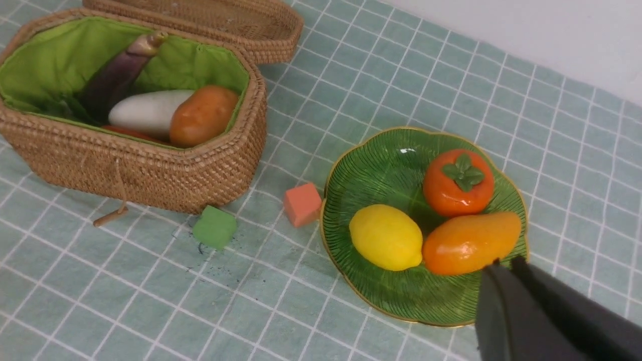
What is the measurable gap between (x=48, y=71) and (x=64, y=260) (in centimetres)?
21.5

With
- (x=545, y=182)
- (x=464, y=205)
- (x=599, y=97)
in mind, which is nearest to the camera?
(x=464, y=205)

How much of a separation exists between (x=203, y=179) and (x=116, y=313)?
6.78 inches

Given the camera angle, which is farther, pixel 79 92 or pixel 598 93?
pixel 598 93

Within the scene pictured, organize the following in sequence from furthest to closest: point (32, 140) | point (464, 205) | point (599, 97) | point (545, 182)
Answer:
point (599, 97) → point (545, 182) → point (464, 205) → point (32, 140)

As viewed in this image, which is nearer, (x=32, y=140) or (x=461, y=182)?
(x=32, y=140)

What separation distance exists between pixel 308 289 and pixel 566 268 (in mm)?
316

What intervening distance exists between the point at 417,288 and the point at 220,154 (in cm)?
26.8

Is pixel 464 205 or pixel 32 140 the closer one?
pixel 32 140

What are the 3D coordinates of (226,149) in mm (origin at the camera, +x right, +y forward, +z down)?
(-104, 454, -40)

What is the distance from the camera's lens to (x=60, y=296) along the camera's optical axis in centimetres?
48.8

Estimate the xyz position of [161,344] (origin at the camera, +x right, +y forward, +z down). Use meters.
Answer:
(-0.176, 0.477, 0.162)

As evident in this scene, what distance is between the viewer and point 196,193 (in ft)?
1.61

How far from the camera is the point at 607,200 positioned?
1.992 ft

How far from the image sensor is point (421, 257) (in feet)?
1.66

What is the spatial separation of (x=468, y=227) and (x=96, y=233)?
0.42m

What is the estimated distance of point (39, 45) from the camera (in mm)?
499

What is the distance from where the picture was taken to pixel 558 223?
1.919 ft

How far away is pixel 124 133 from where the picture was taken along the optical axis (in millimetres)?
513

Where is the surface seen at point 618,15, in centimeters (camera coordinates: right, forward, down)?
(38.4, 60.8, -23.1)

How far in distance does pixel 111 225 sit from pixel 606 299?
59.0 cm

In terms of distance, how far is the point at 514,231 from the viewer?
513 mm

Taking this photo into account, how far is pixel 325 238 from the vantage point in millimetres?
517
